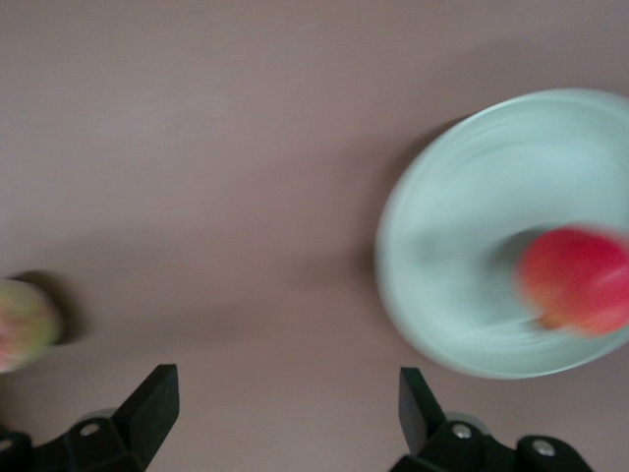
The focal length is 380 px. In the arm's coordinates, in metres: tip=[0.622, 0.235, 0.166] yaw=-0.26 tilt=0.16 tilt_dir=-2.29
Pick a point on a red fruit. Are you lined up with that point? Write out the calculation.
Red fruit: pixel (575, 280)
Going straight down, the gripper lands at: (316, 257)
Gap right in the image ~ 0.183 m
Gap up in the image ~ 0.001 m
Image right, in the arm's axes = (cos(yaw), sin(yaw)) = (cos(-0.26), sin(-0.26)) = (0.966, -0.257)
Image up, in the arm's axes = (-sin(yaw), cos(yaw)) = (0.257, 0.966)
Move = gap right * image right + gap up * image up = 0.183 * (0.966, -0.257) + 0.001 * (0.257, 0.966) = (0.177, -0.046) m
Target = tip + move = (0.622, 0.235) + (0.177, -0.046) = (0.799, 0.189) m
Length of the move = sqrt(0.177**2 + (-0.046)**2) = 0.183 m
Lined up (within 0.02 m)? 0.183 >= 0.02, so no
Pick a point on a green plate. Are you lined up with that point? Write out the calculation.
Green plate: pixel (461, 226)
Going straight down, the gripper lands at: (316, 257)
Gap right in the image ~ 0.117 m
Gap up in the image ~ 0.028 m
Image right, in the arm's axes = (cos(yaw), sin(yaw)) = (cos(-0.26), sin(-0.26)) = (0.966, -0.257)
Image up, in the arm's axes = (-sin(yaw), cos(yaw)) = (0.257, 0.966)
Move = gap right * image right + gap up * image up = 0.117 * (0.966, -0.257) + 0.028 * (0.257, 0.966) = (0.120, -0.003) m
Target = tip + move = (0.622, 0.235) + (0.120, -0.003) = (0.742, 0.232) m
Length of the move = sqrt(0.120**2 + (-0.003)**2) = 0.120 m
Lined up (within 0.02 m)? 0.120 >= 0.02, so no
